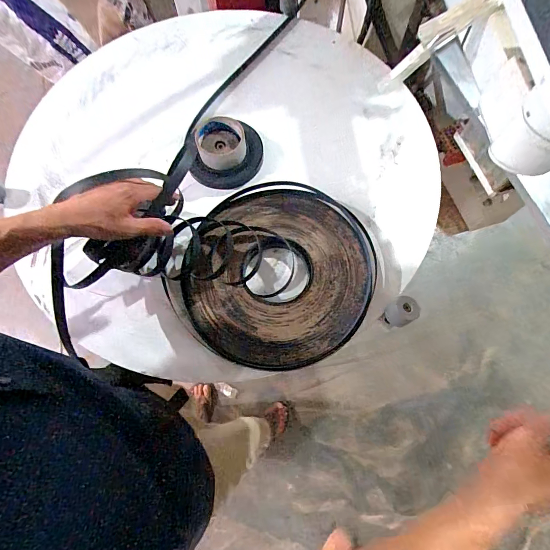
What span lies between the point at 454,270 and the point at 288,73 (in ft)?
4.260

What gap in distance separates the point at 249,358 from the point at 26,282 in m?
0.396

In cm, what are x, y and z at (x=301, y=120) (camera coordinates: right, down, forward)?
(6.0, -34.7, 77.4)

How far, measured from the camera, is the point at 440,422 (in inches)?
51.80

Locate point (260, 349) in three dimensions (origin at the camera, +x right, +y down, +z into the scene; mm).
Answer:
(-22, 111, 516)

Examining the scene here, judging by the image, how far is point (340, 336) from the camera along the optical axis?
1.696 feet

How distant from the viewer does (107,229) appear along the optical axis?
1.413ft

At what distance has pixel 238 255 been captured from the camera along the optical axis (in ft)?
1.816

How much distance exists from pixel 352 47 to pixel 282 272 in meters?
0.512

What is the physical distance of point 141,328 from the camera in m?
0.548

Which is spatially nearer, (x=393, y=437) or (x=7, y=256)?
(x=7, y=256)

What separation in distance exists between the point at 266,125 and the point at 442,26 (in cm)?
39.1

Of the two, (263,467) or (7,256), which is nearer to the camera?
(7,256)

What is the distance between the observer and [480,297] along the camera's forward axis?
1591 millimetres

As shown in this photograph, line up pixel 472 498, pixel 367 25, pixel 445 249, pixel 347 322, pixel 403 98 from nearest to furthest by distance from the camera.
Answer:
pixel 472 498, pixel 347 322, pixel 403 98, pixel 367 25, pixel 445 249

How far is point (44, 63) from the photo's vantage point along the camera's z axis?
147.6 cm

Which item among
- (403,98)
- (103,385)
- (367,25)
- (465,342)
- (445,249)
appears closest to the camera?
(103,385)

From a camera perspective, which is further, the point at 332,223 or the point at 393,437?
the point at 393,437

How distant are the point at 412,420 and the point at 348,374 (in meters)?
0.288

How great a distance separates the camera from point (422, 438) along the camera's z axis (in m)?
1.309

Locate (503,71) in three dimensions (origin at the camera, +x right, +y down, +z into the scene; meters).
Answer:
(0.288, -0.257, 0.433)

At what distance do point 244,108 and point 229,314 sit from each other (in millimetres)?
440

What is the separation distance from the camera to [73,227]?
1.373 ft
